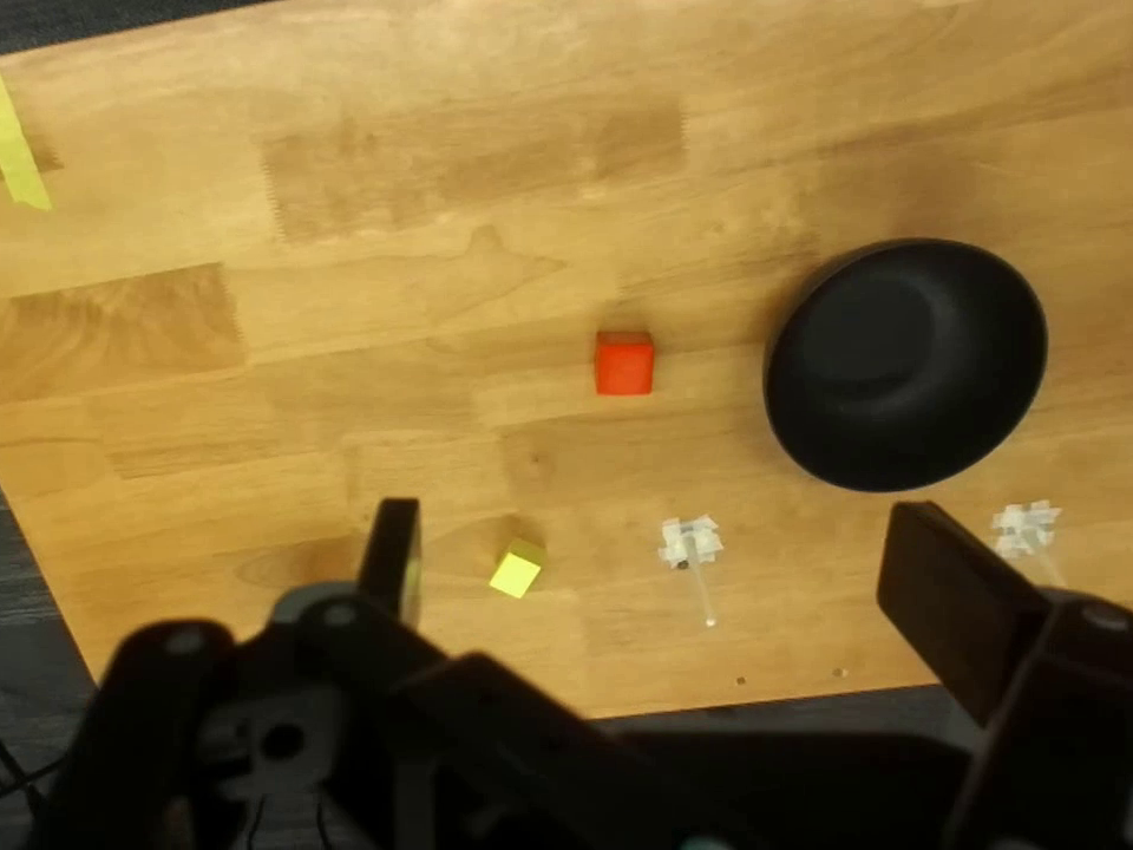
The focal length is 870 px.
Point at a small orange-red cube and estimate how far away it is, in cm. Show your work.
Position in the image: (624, 365)
Edges: (624, 332), (624, 396)
Span in the image = 396 - 332 = 64 px
True span ~ 4.3 cm
Distance = focal length * true span / span in the image = 870 * 4.3 / 64 = 58.5 cm
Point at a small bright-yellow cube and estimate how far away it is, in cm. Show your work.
Position in the image: (517, 570)
Edges: (506, 594), (531, 542)
Span in the image = sqrt((531 - 506)**2 + (594 - 542)**2) = 58 px
True span ~ 4.5 cm
Distance = focal length * true span / span in the image = 870 * 4.5 / 58 = 67.5 cm
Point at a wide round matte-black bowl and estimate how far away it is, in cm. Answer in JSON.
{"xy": [908, 366], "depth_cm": 60.4}
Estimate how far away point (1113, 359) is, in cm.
59.6
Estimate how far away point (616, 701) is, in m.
0.756
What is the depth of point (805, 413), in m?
0.604
